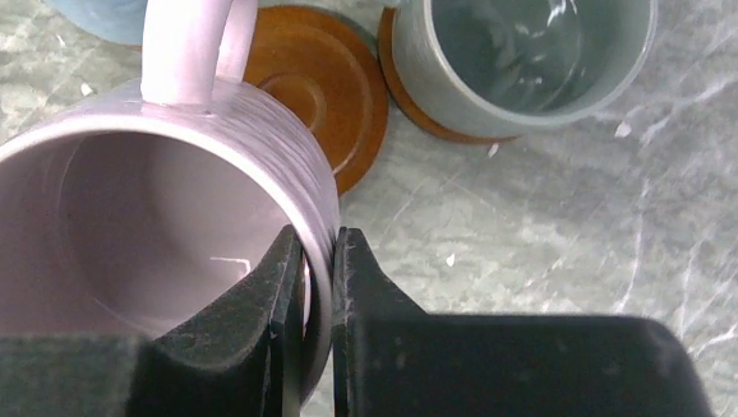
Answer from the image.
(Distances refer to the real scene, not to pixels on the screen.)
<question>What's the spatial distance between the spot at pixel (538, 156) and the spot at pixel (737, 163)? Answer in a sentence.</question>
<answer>The spot at pixel (737, 163) lies at a distance from the spot at pixel (538, 156) of about 117 mm.</answer>
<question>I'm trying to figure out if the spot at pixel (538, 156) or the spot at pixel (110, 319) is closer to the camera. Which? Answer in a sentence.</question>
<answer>Looking at the spot at pixel (538, 156) and the spot at pixel (110, 319), what sits nearer the lens is the spot at pixel (110, 319).</answer>
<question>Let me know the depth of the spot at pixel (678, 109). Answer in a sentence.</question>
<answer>The distance from the camera to the spot at pixel (678, 109) is 317 mm.</answer>
